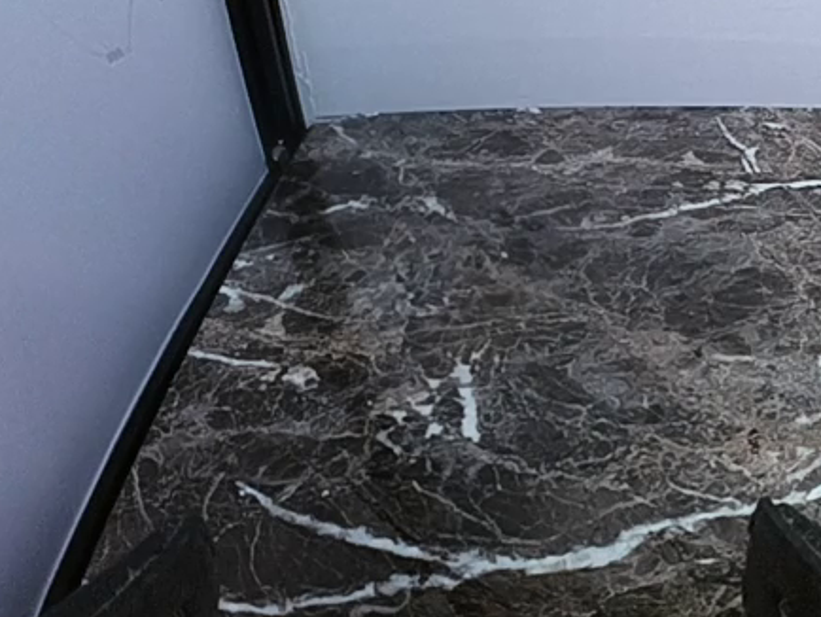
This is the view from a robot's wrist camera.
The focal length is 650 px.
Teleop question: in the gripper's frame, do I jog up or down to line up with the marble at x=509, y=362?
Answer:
The gripper should go down.
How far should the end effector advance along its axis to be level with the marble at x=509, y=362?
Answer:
The marble at x=509, y=362: 6 inches.
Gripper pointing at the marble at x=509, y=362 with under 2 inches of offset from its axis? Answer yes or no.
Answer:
No
